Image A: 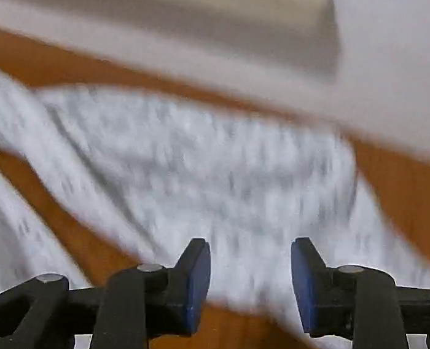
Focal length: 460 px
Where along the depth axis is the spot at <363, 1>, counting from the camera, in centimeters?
30.7 centimeters
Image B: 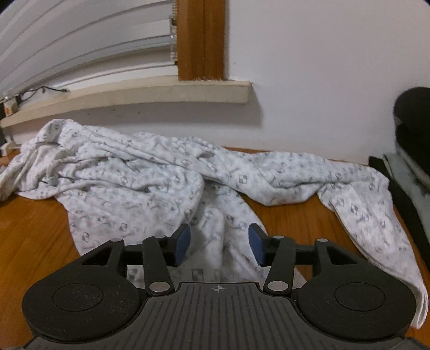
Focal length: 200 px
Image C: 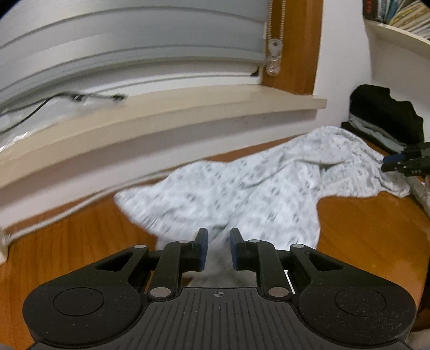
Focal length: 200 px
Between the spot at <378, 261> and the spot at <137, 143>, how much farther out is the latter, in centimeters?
9.4 centimeters
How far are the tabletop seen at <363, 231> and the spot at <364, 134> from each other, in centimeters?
52.1 centimeters
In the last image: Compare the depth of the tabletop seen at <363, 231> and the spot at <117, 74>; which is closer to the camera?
the tabletop seen at <363, 231>
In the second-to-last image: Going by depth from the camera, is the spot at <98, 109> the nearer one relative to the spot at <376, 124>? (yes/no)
no
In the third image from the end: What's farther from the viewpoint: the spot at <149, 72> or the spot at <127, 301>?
the spot at <149, 72>
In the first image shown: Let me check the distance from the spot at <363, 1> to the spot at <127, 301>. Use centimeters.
29.3 centimeters
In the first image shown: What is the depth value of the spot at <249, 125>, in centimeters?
33.2 centimeters
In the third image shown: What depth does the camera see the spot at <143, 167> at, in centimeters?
30.3 centimeters
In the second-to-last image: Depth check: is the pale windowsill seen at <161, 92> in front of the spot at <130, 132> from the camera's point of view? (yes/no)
yes
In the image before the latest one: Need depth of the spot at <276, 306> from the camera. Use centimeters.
4.9 centimeters
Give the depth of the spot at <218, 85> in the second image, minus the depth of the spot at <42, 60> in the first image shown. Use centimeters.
-13.6 centimeters
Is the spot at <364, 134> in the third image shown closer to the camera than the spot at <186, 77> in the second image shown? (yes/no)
no
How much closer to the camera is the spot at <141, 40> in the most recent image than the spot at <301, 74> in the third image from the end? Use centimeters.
10.8 centimeters
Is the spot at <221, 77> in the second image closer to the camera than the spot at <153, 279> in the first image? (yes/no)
no
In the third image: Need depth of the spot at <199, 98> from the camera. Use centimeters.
29.8 centimeters
